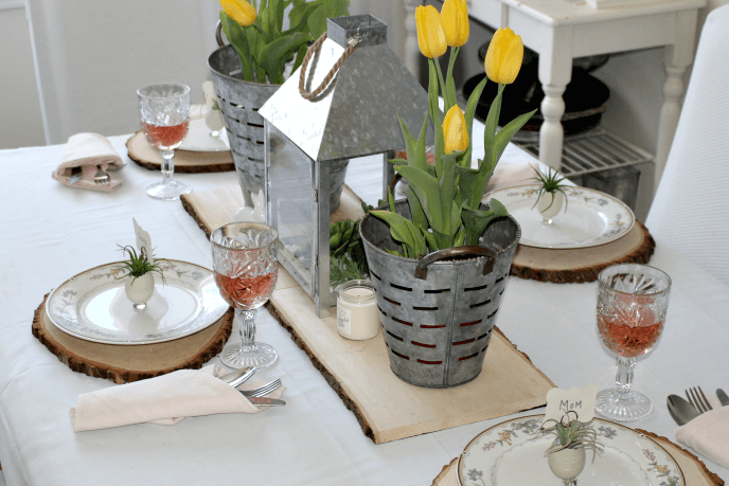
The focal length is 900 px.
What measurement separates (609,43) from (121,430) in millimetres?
1698

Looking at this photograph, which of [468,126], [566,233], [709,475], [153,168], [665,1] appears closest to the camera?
[709,475]

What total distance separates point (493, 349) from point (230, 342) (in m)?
0.33

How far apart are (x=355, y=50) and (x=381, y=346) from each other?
0.36 metres

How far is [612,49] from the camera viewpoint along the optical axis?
2.27 m

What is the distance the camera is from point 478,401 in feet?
3.30

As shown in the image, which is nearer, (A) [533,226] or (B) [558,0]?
(A) [533,226]

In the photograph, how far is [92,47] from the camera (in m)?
2.07

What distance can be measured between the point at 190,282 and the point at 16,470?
0.35 m

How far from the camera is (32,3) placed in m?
1.98

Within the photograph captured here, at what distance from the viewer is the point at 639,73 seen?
2638 millimetres

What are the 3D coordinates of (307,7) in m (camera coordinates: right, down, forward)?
(-0.09, -0.36, 1.37)

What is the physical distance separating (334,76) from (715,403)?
1.89ft

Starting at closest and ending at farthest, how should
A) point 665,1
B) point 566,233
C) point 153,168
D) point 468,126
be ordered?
point 468,126
point 566,233
point 153,168
point 665,1

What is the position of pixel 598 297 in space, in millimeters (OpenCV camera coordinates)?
(257, 60, 992)

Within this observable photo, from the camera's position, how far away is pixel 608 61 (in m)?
2.75

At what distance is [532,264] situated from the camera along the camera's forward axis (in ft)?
4.26

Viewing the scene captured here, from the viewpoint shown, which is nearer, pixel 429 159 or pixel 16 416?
pixel 16 416

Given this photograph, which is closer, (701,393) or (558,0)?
(701,393)

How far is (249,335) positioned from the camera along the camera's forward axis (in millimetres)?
1107

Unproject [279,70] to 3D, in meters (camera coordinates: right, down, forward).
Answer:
(-0.13, -0.26, 1.36)

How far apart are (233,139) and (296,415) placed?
53cm

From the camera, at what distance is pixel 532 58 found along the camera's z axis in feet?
8.54
